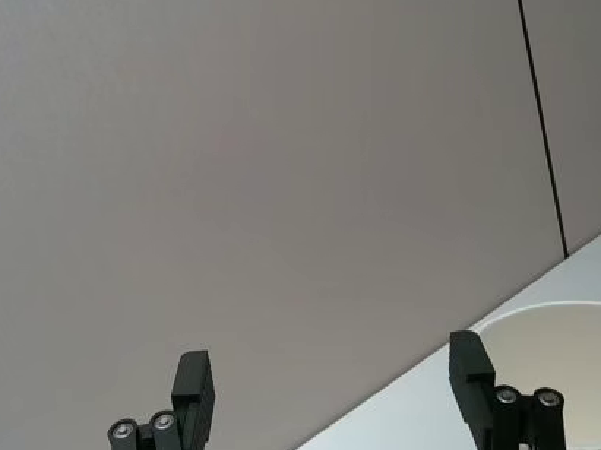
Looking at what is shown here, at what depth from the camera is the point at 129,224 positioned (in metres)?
0.318

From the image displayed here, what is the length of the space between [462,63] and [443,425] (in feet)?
0.812

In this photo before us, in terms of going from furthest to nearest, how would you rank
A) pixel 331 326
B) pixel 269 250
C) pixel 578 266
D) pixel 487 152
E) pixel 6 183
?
pixel 578 266, pixel 487 152, pixel 331 326, pixel 269 250, pixel 6 183

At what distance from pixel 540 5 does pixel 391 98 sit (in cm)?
15.7

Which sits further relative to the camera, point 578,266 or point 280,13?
point 578,266

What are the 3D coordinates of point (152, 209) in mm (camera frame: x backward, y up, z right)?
(-323, 9, -82)

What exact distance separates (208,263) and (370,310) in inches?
5.04

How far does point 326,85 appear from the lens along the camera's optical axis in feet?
1.175

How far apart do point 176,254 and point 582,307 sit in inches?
8.33

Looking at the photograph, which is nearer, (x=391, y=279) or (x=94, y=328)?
(x=94, y=328)

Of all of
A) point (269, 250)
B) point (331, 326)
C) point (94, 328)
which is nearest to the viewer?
point (94, 328)

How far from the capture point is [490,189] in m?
0.442

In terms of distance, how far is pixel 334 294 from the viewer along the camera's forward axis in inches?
15.47

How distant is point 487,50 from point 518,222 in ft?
0.466

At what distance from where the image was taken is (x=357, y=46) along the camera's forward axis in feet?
1.189

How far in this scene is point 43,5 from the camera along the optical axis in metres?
0.273

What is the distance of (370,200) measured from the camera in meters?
0.392

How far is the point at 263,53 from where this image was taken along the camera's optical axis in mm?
334

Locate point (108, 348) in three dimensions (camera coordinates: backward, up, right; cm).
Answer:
(-32.8, -6.8, -10.6)

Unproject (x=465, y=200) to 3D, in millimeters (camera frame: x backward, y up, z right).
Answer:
(-433, 19, 125)

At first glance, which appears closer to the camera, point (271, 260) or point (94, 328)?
point (94, 328)

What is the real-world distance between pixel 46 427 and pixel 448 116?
1.045ft

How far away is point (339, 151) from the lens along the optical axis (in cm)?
37.2
